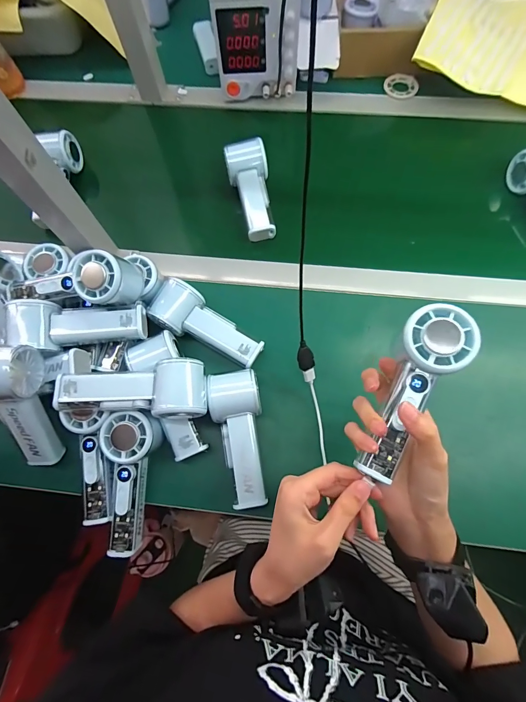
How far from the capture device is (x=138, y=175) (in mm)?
1025

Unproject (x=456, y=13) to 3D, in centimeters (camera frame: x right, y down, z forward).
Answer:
(31.6, -55.1, 55.5)

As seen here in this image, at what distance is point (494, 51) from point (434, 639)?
2.715 feet

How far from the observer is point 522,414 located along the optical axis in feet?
1.354

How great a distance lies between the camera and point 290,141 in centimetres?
69.7

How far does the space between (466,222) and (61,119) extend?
0.942 meters

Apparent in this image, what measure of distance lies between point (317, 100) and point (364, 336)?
44.5 cm

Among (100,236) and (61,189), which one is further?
(100,236)

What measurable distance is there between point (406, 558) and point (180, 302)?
36.0 cm

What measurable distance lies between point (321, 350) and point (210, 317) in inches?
6.61

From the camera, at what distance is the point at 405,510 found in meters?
0.289

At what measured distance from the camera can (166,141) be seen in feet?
2.370

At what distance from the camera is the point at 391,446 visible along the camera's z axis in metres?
0.277

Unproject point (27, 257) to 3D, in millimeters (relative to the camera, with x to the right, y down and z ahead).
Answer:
(-306, -121, 442)

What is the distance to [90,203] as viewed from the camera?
616 millimetres

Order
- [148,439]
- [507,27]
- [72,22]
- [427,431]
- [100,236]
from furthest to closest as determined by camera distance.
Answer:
[72,22], [507,27], [100,236], [148,439], [427,431]

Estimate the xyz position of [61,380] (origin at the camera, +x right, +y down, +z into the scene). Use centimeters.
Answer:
(-21.0, 3.1, 35.3)

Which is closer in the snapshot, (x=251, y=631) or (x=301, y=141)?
(x=251, y=631)

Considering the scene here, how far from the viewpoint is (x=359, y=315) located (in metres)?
0.482

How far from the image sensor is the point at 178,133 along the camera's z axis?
2.292 ft

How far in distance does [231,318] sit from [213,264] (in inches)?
3.79

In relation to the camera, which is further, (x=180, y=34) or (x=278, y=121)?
(x=180, y=34)

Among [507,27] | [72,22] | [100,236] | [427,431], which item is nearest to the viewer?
[427,431]
